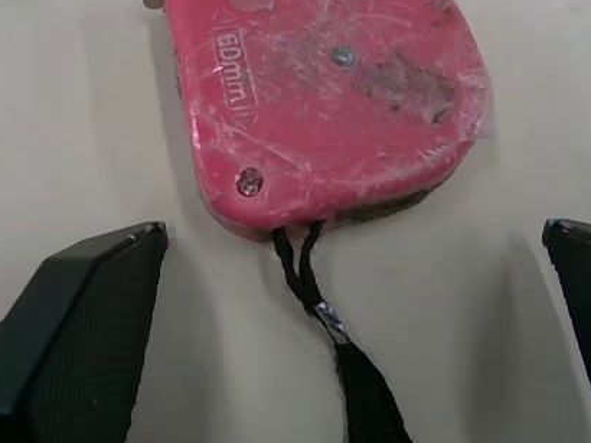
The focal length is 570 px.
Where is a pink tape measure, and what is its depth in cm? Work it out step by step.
Location: (332, 84)
Opposite edges: (184, 111), (468, 28)
Size in the image = √((468 - 184)² + (111 - 28)²) = 296 px
Actual size ≈ 5.6 cm
Distance = focal length · actual size / size in the image = 570 · 5.6 / 296 = 10.8 cm
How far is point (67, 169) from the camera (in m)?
0.108
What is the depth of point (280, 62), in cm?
10.0
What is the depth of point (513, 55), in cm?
12.7
